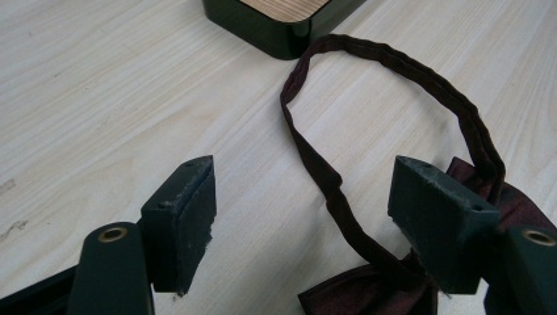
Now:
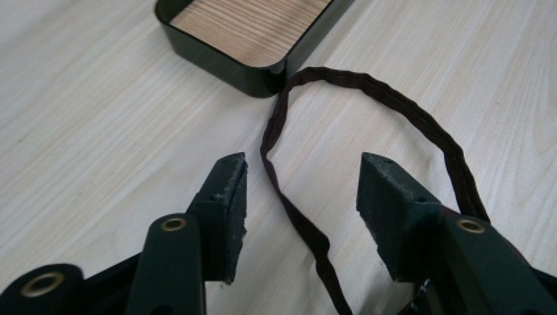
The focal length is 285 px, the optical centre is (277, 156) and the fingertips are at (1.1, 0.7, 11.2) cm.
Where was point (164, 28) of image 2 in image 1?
out of view
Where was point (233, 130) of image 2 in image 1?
[254, 84]
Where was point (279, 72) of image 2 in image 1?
[303, 35]
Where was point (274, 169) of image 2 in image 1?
[292, 119]
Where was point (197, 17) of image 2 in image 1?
out of view
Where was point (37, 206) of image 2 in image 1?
[62, 130]
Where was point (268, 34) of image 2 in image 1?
[295, 7]
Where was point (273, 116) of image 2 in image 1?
[295, 71]
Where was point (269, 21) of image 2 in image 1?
out of view
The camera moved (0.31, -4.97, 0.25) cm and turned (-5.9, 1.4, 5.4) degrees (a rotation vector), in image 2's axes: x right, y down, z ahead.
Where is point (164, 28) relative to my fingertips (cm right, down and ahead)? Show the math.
Same point in image 1: out of view, so can't triangulate
Depth by eye ≈ 18.2 cm
Right of the camera = (x - centre x) * depth / focal length = (164 - 277) * 18.2 / 285 = -7.2 cm
Down from the camera = (y - centre y) * depth / focal length = (28 - 156) * 18.2 / 285 = -8.2 cm
Offset = (right, down, depth) - fingertips = (-7.2, -8.2, 18.2) - (1.1, 0.7, 11.2) = (-8.3, -8.9, 7.0) cm
If I closed now, would that point be between the fingertips? no
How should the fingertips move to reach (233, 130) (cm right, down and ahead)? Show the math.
Same point in image 1: (254, 84)
Lens distortion: small
Corrected for the turn = (254, 84) rotated by (5.9, -1.4, -5.4) degrees = (238, 55)
Parallax in y = 55 - 130 = -75 px
Pixels from centre = 55 - 156 = -101 px
Depth = (focal length * move down - pixels from centre * move ahead) / parallax = (285 * (-4.97) - (-101) * 0.25) / (-75) = (-1416.45 - (-25.25)) / (-75) = -1391.2 / (-75) = 18.5 cm
Right of the camera = (x - centre x) * depth / focal length = (233 - 277) * 18.5 / 285 = -2.9 cm
Down from the camera = (y - centre y) * depth / focal length = (130 - 156) * 18.5 / 285 = -1.7 cm
Offset = (right, down, depth) - fingertips = (-2.9, -1.7, 18.5) - (1.1, 0.7, 11.2) = (-4.0, -2.4, 7.3) cm
If I closed now, would that point be between the fingertips? no
